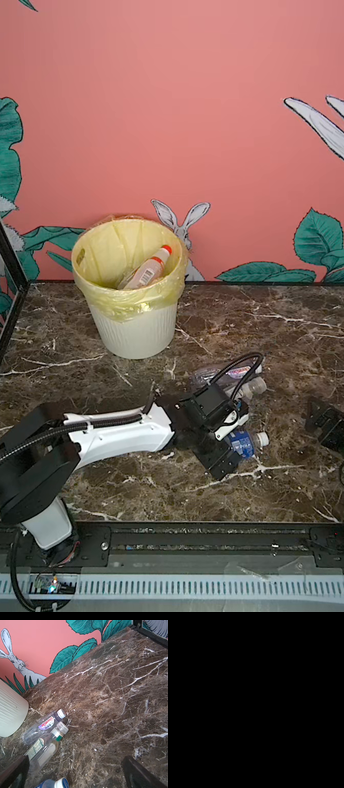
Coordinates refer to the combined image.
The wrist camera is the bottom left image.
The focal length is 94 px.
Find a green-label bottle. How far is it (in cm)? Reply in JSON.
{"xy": [42, 751], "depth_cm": 27.6}
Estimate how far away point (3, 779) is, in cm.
6.6
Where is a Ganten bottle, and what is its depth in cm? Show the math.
Location: (43, 724)
Endpoints: (23, 741), (64, 711)
Size in pixels = sqrt((64 - 23)**2 + (741 - 711)**2) = 51 px
Physical size ~ 18.4 cm
Depth = focal length * physical size / size in pixels = 94 * 18.4 / 51 = 33.9 cm
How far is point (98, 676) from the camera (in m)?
0.392
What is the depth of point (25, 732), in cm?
35.5
